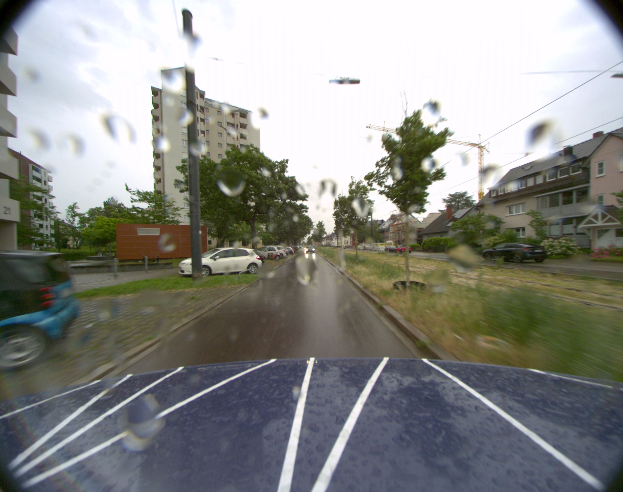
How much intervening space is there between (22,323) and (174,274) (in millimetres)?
10031

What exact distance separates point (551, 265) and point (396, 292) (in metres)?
16.9

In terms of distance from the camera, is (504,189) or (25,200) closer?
(25,200)

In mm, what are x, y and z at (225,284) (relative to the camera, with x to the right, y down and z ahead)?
(-3621, 1487, 9073)

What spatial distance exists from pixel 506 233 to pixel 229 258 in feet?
94.6

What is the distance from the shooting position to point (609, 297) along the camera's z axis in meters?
6.51

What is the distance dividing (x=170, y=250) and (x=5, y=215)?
10232mm

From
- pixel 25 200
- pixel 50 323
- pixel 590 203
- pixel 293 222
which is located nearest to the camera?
pixel 50 323

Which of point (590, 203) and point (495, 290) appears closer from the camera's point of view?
point (495, 290)

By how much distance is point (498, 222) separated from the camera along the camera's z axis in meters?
26.5

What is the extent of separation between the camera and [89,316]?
5285 millimetres

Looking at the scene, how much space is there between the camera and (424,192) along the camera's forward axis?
20.4 ft

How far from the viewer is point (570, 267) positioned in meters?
13.7

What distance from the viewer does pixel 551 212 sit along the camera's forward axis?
21.8m

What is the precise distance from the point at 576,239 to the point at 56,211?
48.5 metres

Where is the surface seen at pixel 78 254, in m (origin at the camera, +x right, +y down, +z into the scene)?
(-30.86, 0.73, 28.85)

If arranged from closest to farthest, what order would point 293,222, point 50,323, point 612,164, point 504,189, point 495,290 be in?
point 50,323 → point 495,290 → point 612,164 → point 504,189 → point 293,222

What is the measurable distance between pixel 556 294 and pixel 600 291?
149 centimetres

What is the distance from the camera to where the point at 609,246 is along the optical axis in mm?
15889

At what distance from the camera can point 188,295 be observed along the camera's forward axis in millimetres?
7549

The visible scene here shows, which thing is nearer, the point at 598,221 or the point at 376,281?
the point at 376,281

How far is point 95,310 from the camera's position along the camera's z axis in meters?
5.78

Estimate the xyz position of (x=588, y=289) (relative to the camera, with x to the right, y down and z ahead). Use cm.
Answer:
(963, 142, 763)
